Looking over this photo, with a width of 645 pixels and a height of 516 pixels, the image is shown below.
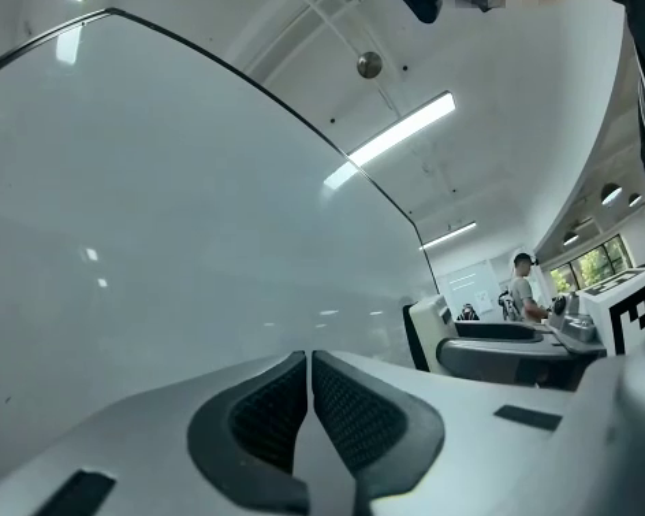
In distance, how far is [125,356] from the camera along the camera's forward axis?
0.271 ft

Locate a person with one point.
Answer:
(526, 285)

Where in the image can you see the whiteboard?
[110,208]

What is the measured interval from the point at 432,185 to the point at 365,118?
2113mm

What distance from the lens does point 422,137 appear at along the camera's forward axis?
2600mm

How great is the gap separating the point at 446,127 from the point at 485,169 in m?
1.577

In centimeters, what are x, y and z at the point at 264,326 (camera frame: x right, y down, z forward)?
(-5.0, 6.0, 16.9)

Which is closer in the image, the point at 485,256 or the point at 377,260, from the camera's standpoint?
the point at 377,260

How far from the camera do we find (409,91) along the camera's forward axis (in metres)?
1.927

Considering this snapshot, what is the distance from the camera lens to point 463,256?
179.70 inches

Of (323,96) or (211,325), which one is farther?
(323,96)

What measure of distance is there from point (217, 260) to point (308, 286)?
0.352 feet

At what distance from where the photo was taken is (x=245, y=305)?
162mm

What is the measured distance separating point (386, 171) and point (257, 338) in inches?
137.92

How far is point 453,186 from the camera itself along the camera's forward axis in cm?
369.3

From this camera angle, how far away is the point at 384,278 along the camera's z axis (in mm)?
421

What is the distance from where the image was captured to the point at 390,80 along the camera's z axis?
5.879ft

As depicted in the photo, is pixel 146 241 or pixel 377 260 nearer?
pixel 146 241

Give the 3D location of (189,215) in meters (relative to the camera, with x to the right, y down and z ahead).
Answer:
(-0.111, -0.036, 0.150)
